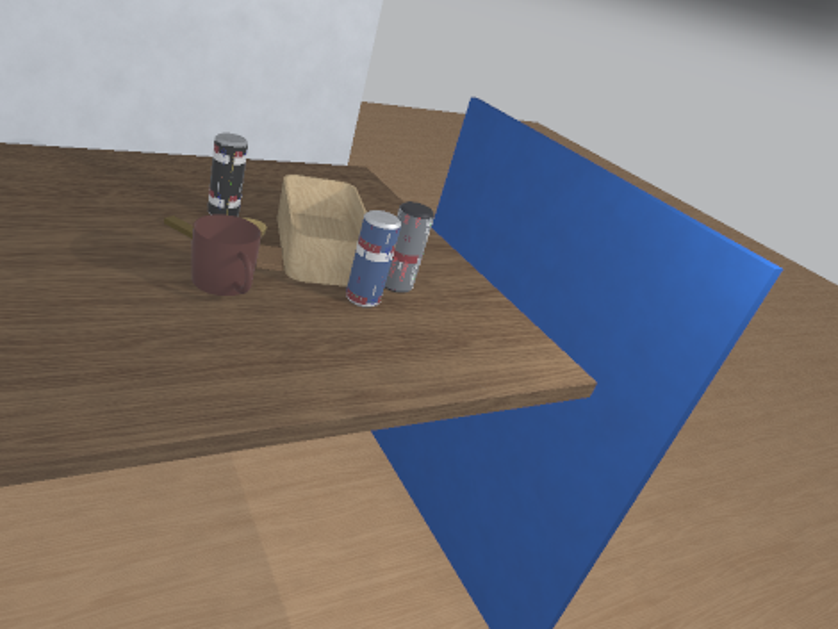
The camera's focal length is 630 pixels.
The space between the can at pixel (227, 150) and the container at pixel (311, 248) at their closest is 0.067 m.
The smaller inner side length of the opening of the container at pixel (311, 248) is 0.122 m.
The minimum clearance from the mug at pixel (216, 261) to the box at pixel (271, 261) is 0.027 m.
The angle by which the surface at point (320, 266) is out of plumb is 0°.
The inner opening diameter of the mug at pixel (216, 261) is 0.087 m.
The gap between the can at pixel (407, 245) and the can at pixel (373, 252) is 0.030 m.
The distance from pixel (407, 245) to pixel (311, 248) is 0.142 m.
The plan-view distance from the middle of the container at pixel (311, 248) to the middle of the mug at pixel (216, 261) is 0.214 m.
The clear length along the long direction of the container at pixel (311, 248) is 0.237 m.
